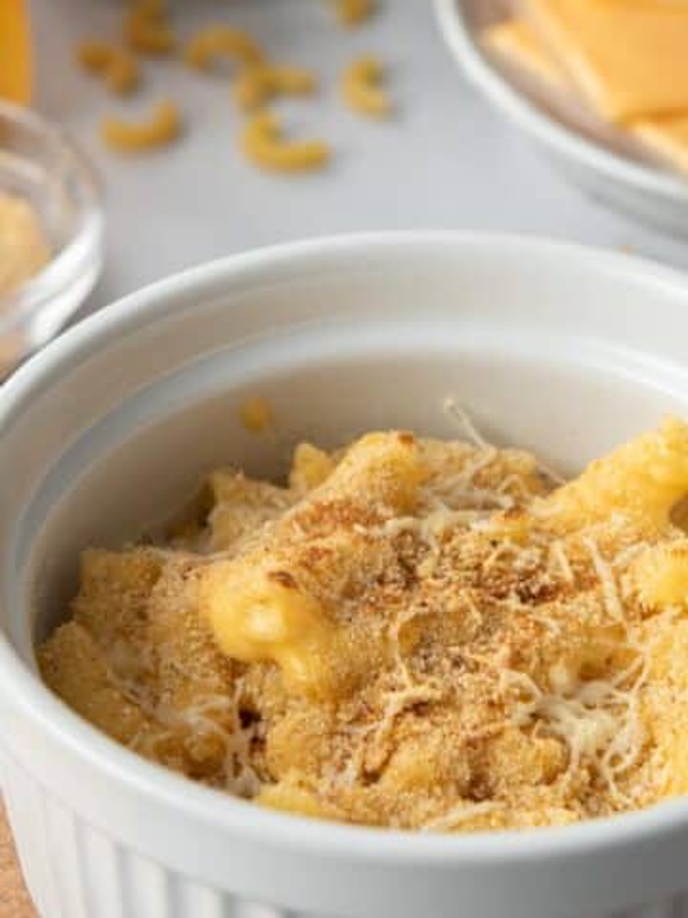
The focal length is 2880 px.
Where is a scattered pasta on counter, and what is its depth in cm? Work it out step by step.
Position in the image: (279, 148)
Endpoints: (241, 134), (325, 163)
Apparent span = √((325 − 241)² + (163 − 134)²) = 89 px
True span ≈ 2.4 cm
Depth = focal length × true span / apparent span = 2880 × 2.4 / 89 = 77.7 cm
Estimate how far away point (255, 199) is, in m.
0.77
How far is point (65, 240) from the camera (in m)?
0.74
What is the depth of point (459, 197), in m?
0.77
